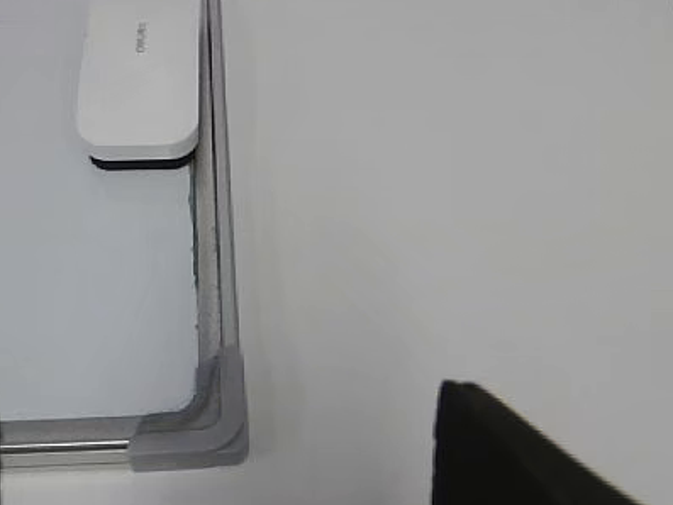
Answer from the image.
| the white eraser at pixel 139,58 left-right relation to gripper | left |
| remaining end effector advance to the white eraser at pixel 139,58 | 13.0 in |
